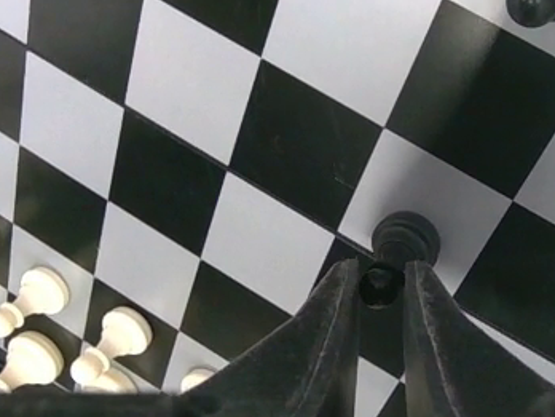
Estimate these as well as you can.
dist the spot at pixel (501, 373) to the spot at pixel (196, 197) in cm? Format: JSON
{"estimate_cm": 11.5}
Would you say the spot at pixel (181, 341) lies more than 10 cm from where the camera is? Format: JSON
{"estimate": true}
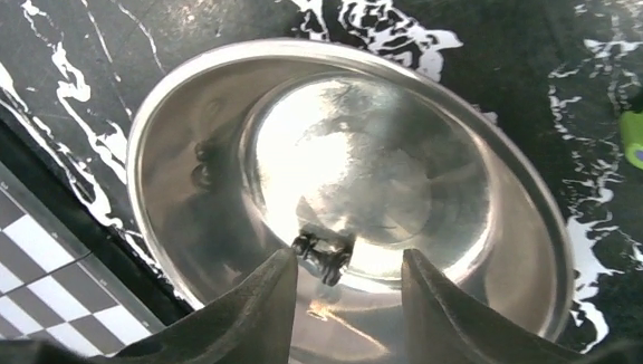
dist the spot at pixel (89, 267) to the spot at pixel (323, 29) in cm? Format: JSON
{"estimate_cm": 18.1}
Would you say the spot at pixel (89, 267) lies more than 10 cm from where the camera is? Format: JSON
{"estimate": true}
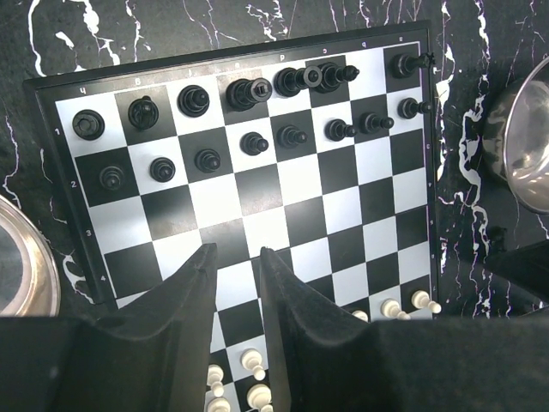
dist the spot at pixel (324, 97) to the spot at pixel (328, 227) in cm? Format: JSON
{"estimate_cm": 9.6}
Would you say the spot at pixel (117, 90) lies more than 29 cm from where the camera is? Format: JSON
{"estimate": false}
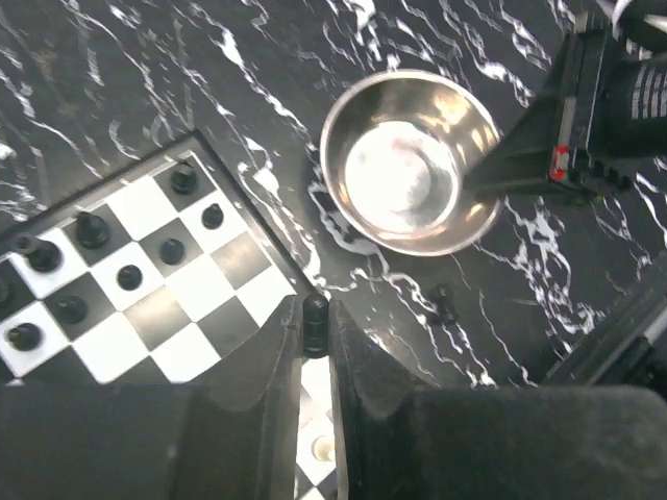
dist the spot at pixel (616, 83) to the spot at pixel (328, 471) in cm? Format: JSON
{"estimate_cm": 28.7}
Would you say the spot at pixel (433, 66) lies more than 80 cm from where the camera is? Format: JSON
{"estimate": false}
